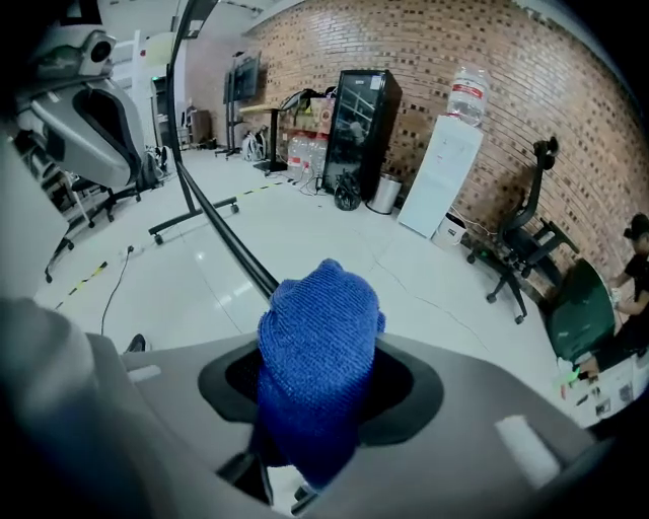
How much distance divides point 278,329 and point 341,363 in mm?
37

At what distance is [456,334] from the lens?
450 millimetres

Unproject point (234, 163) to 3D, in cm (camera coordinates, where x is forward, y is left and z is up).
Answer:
(166.7, 113.0, 122.9)

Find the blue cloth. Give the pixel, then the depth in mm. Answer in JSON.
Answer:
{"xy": [316, 355], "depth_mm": 66}

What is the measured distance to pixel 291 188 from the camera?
116.5cm

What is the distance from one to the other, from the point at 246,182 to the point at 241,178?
0.145 meters

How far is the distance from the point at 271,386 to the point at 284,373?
0.044 feet

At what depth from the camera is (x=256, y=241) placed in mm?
667

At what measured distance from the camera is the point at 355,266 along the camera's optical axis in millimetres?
638

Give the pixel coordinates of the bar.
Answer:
(229, 236)

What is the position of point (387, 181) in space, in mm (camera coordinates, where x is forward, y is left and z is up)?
(923, -443, 509)

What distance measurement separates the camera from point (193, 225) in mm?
699

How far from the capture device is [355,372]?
64 mm

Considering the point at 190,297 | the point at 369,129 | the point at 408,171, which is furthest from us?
the point at 408,171

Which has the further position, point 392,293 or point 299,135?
point 299,135

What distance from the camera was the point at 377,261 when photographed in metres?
0.680

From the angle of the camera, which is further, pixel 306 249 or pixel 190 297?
pixel 306 249

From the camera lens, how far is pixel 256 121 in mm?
1665

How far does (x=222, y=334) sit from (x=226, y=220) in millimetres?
625
